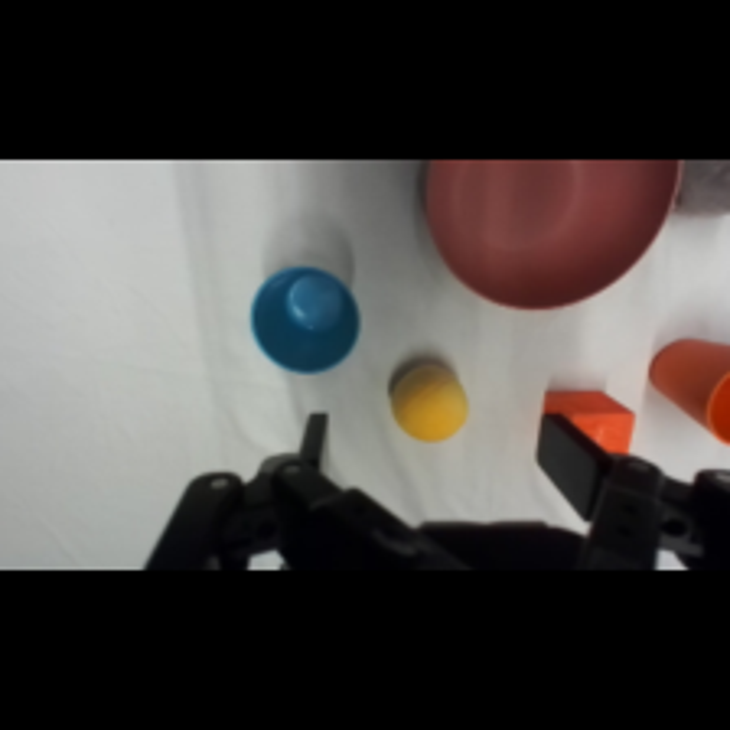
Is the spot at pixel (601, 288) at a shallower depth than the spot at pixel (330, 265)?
yes
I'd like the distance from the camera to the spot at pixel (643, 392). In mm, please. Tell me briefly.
389 millimeters from the camera.
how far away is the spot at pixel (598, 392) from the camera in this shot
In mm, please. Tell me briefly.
Close to 383 millimeters.
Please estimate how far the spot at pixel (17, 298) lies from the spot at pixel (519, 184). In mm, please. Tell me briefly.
Looks like 456 millimeters.
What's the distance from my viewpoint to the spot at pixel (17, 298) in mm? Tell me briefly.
361 millimeters, roughly.
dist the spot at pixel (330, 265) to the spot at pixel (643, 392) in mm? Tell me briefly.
Approximately 329 millimeters.
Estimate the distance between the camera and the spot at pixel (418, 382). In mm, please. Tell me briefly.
About 341 millimeters from the camera.
